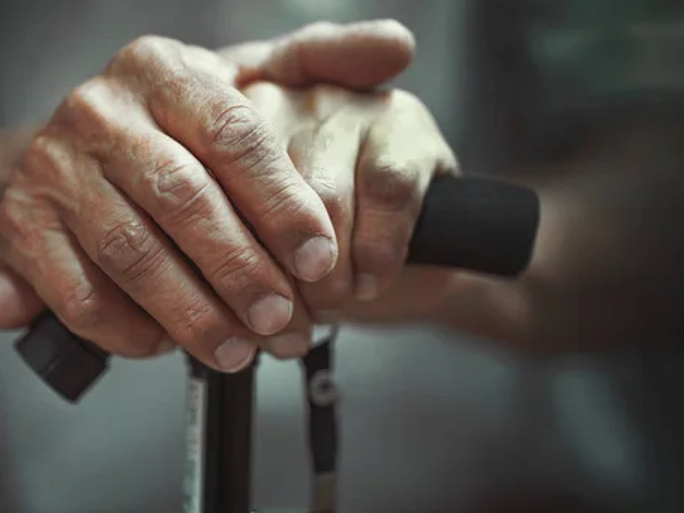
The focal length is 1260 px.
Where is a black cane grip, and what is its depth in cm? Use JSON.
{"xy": [438, 240], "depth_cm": 31.0}
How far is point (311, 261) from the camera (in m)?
0.284
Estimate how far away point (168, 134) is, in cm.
30.1
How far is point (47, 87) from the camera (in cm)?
44.5
